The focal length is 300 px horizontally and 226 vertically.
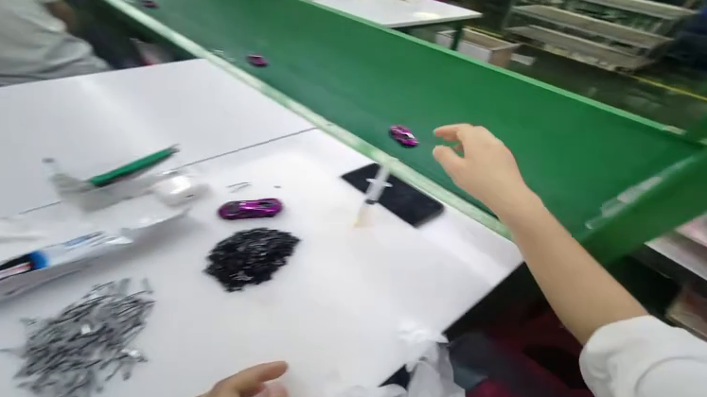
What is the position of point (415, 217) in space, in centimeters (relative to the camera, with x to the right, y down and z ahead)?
(8.2, 3.2, 37.8)

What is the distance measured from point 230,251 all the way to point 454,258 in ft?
0.81

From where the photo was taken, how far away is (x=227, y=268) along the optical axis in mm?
319

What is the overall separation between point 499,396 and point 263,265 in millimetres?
342

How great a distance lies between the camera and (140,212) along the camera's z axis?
1.316 ft

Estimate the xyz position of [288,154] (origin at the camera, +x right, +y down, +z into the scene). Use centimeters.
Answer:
(-10.1, -9.4, 52.1)

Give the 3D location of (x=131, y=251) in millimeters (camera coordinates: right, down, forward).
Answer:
(-233, 78, 357)

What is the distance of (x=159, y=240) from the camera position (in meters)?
0.36

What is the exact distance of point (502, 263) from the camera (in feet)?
1.07

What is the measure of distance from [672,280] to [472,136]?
1.024ft

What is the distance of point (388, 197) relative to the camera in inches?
16.11

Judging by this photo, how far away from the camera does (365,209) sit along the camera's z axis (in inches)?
14.83

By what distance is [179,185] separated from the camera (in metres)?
0.43

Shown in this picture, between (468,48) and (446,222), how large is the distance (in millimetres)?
1532

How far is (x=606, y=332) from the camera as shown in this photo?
205 millimetres

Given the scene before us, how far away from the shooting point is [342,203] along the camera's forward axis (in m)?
0.40
